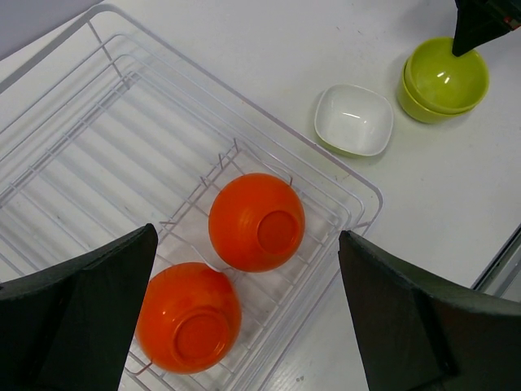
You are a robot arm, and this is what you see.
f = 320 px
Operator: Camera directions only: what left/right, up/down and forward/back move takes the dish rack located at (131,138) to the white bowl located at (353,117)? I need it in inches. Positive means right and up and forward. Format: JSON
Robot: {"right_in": 12.6, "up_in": 1.3, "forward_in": 0.7}
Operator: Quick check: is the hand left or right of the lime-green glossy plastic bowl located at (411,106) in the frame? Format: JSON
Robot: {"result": "left"}
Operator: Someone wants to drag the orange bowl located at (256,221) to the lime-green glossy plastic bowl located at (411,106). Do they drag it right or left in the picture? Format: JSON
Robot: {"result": "right"}
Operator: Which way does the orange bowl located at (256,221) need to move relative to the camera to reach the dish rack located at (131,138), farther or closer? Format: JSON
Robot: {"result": "farther"}
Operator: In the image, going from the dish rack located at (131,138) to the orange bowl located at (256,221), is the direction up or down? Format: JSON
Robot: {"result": "down"}
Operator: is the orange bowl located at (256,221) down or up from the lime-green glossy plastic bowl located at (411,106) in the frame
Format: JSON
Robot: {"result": "down"}
